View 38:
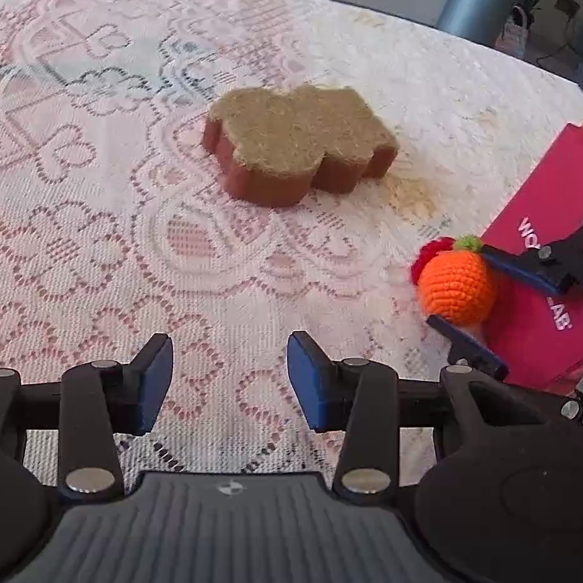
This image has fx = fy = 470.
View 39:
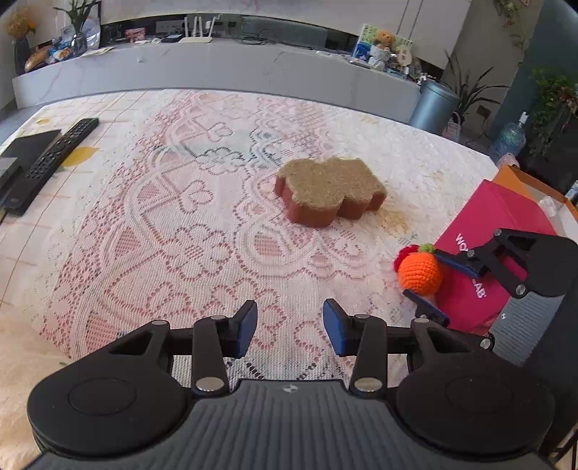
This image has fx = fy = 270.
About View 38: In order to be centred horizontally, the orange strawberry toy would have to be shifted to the left.
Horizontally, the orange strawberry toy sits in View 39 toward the right.
